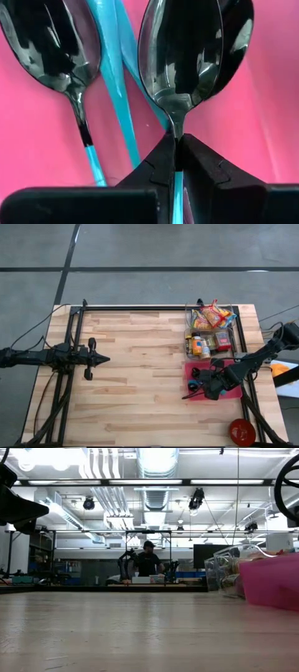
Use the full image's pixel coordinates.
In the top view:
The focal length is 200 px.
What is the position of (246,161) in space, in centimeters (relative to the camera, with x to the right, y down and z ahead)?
(6.4, 3.3, 13.0)

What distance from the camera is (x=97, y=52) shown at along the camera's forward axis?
0.101 m

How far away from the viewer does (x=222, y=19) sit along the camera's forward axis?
8.6 centimetres

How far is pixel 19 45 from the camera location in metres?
0.097

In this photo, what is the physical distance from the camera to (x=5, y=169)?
0.120 m

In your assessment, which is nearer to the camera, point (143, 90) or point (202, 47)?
point (202, 47)

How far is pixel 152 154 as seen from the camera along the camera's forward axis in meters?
0.083

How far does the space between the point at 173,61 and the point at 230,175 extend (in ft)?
0.170

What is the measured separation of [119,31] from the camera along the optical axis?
4.14 inches

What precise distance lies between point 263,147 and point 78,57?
0.410ft

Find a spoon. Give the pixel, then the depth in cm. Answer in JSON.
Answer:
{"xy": [178, 56], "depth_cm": 8.8}

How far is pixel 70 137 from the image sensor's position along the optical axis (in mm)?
121

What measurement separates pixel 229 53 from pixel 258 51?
0.044 m

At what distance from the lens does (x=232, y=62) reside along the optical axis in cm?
9.3

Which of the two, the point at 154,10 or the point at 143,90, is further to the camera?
the point at 143,90

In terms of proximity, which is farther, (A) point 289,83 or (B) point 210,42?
(A) point 289,83

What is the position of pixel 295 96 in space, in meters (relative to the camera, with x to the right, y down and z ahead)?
(0.097, -0.010, 0.128)

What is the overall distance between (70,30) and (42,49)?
16mm
